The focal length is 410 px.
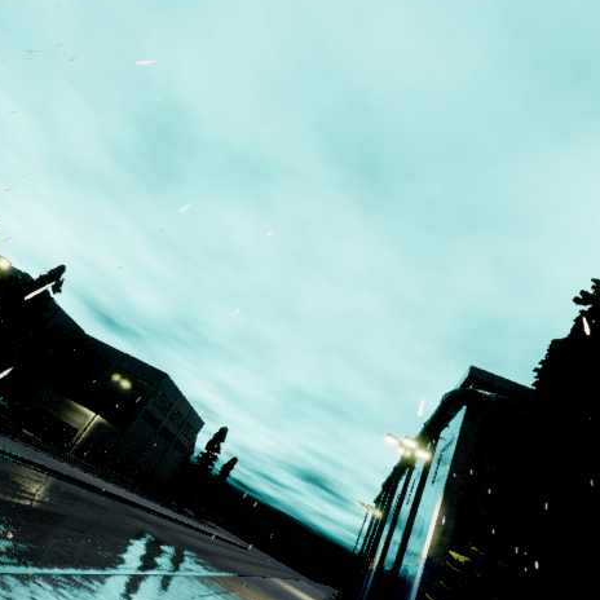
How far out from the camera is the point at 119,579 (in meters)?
9.74

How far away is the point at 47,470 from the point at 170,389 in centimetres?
4281

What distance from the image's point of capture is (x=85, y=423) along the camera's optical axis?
5087cm

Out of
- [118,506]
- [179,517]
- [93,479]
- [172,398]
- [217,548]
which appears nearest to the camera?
[118,506]

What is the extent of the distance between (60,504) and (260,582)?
1785 cm

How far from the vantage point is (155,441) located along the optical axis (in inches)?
2668

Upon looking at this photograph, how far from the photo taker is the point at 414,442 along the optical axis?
21943mm

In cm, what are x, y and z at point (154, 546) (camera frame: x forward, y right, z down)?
(2000, -694, 1177)

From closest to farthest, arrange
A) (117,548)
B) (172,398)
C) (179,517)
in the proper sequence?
(117,548) < (179,517) < (172,398)

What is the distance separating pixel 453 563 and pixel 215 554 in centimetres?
2135

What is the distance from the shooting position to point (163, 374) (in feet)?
206

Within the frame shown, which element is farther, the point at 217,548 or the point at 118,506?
the point at 217,548

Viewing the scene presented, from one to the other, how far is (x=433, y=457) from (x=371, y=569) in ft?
67.5

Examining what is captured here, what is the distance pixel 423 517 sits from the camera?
2723cm

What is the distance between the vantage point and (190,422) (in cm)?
7763

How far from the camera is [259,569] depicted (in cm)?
4589

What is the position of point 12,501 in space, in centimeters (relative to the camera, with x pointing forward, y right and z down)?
(1277, -878, 612)

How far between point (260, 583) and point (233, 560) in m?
11.9

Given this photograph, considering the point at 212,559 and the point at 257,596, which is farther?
the point at 212,559

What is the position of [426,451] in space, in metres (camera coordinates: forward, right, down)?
(22.49, 6.89, 8.18)

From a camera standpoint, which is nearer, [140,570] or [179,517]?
[140,570]

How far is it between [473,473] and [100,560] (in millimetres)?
18882

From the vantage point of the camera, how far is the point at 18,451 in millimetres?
23394
